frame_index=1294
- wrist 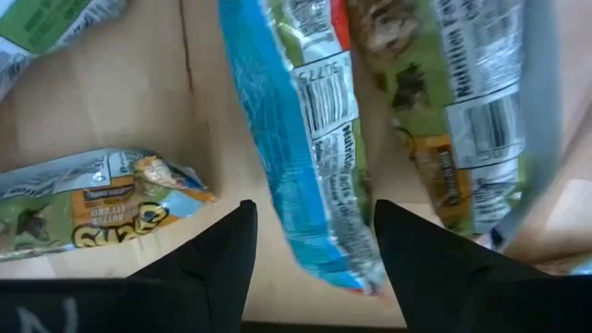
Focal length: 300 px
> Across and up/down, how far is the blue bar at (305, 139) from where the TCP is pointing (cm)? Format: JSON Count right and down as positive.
{"right_cm": -0.8, "down_cm": -3.5}
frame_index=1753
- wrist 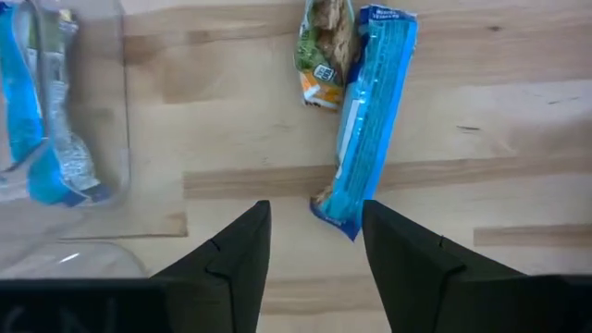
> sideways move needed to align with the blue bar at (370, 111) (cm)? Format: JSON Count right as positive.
{"right_cm": 2.9}
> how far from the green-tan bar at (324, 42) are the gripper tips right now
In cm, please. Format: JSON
{"value_cm": 9.9}
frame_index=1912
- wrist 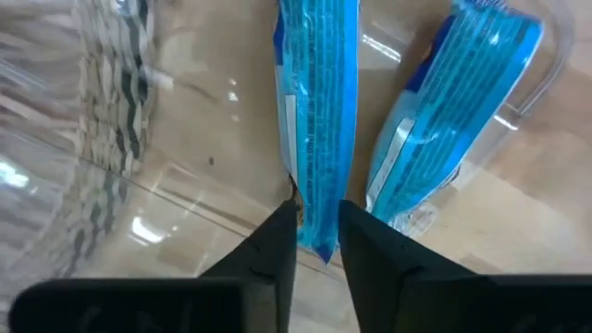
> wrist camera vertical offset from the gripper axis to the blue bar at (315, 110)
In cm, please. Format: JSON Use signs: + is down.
{"down_cm": -3.8}
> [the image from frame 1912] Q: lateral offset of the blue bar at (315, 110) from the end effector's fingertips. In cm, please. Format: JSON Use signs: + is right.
{"right_cm": -0.4}
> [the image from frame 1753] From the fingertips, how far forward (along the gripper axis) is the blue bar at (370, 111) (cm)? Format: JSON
{"value_cm": 6.5}
